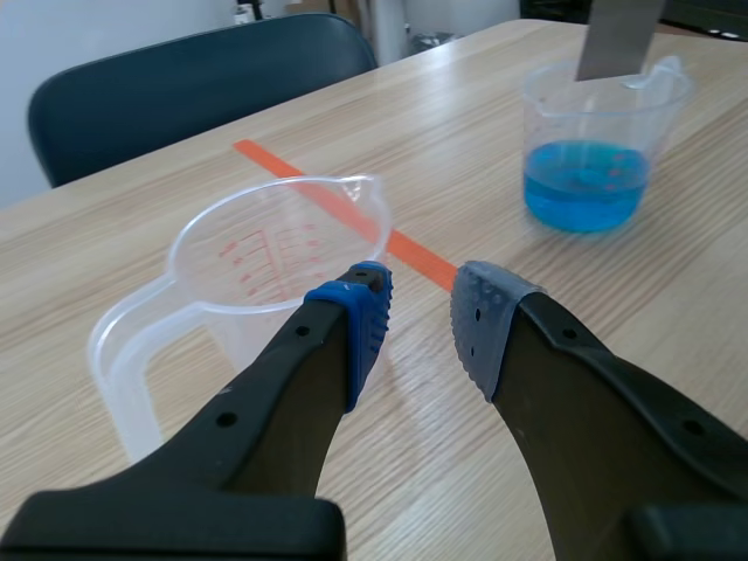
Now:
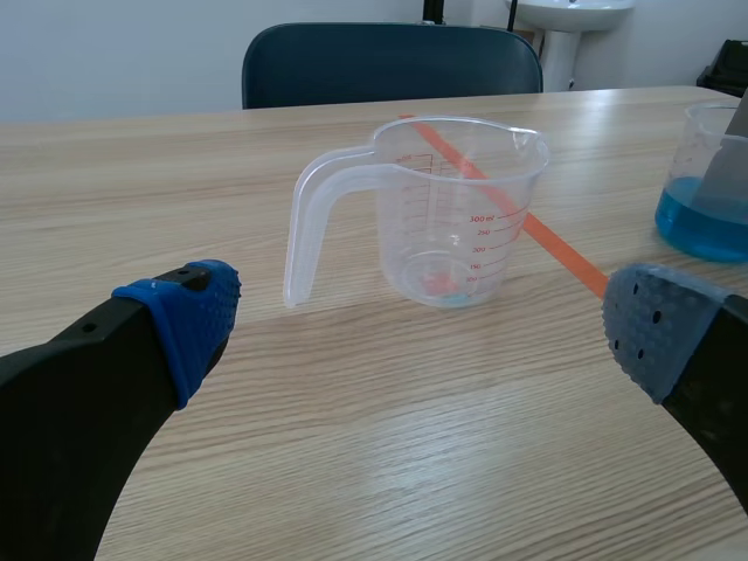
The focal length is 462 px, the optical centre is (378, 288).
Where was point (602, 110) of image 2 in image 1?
[442, 72]
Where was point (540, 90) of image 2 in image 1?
[374, 65]
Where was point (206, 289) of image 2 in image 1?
on the gripper
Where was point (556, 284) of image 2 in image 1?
[449, 322]
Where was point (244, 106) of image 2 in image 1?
[53, 184]
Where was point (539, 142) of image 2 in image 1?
[373, 190]
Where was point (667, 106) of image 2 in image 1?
[502, 49]
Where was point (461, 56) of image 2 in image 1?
[280, 53]
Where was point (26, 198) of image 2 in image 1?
out of view
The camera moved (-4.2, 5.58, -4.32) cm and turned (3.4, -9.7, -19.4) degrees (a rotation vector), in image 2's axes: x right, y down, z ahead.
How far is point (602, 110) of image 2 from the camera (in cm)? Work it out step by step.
In image 1: (442, 72)
Lens distortion: small
Corrected for the turn = (442, 72) rotated by (-3.4, 9.7, 19.4) degrees = (587, 141)
Shift in y = 141 − 110 = 31 px
Pixels from centre = 141 − 288 = -147 px
Depth = (focal length × move down − pixels from centre × move ahead) / shift = (462 × 5.58 − (-147) × (-4.32)) / 31 = (2577.96 − 635.04) / 31 = 1942.92 / 31 = 62.7 cm
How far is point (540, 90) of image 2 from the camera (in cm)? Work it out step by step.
In image 1: (374, 65)
Lens distortion: small
Corrected for the turn = (374, 65) rotated by (-3.4, 9.7, 19.4) degrees = (521, 117)
Shift in y = 117 − 90 = 27 px
Pixels from centre = 117 − 288 = -171 px
Depth = (focal length × move down − pixels from centre × move ahead) / shift = (462 × 5.58 − (-171) × (-4.32)) / 27 = (2577.96 − 738.72) / 27 = 1839.24 / 27 = 68.1 cm
